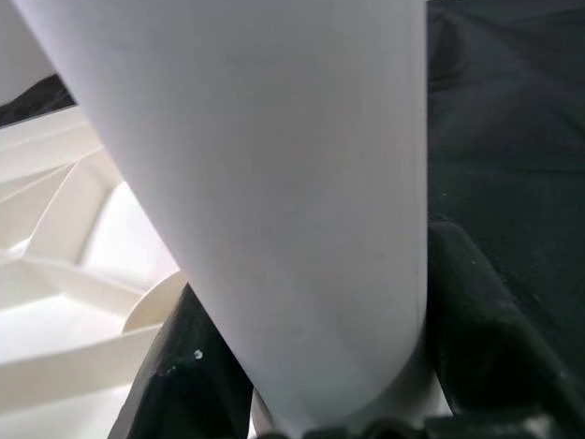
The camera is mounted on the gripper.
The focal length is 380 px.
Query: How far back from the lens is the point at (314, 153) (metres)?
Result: 0.049 metres
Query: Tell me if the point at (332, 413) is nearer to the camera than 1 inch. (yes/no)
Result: no
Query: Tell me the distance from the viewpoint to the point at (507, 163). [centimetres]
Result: 22.3 centimetres
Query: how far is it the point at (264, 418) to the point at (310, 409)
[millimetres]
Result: 13 millimetres
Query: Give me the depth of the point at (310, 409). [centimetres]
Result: 6.3 centimetres
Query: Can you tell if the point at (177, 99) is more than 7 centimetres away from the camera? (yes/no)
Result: no
